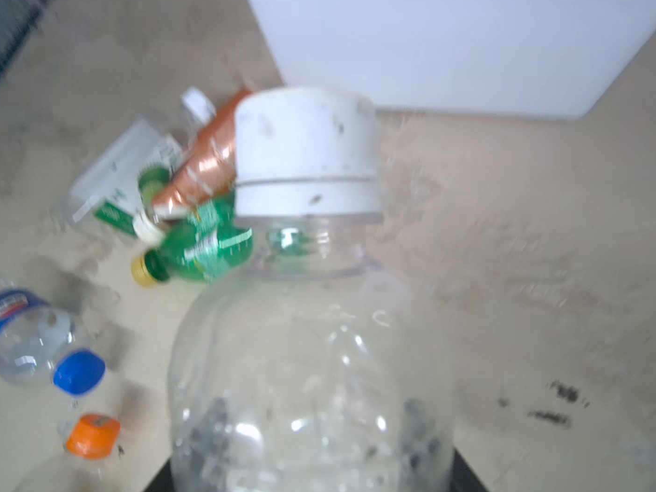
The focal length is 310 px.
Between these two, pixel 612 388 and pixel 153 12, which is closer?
pixel 612 388

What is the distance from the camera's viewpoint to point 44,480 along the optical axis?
21.1 centimetres

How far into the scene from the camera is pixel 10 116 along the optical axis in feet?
1.406

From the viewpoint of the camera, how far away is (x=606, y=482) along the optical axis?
0.192m

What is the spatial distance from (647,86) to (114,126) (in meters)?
0.534

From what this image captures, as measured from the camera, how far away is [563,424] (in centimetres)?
20.4

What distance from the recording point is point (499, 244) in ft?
0.813

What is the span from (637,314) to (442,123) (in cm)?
19.3

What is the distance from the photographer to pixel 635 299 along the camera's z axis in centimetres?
22.0

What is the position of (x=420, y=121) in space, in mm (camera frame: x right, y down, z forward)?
(86, -109, 297)

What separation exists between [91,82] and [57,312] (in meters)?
0.314

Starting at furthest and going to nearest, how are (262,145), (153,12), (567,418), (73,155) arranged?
(153,12), (73,155), (567,418), (262,145)

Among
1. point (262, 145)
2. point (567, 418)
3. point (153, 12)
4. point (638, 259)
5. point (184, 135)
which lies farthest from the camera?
point (153, 12)

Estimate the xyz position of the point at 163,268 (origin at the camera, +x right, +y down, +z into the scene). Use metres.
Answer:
(-0.144, 0.018, 0.272)

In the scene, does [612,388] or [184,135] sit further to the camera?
[184,135]

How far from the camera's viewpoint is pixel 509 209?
0.255 meters

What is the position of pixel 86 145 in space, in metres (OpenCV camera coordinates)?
(-0.298, -0.116, 0.377)

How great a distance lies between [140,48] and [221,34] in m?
0.123

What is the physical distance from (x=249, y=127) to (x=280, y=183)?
0.60 inches

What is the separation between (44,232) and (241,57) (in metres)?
0.294

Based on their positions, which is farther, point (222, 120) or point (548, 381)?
point (222, 120)

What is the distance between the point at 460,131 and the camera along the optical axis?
0.286m

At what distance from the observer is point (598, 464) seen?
0.195m
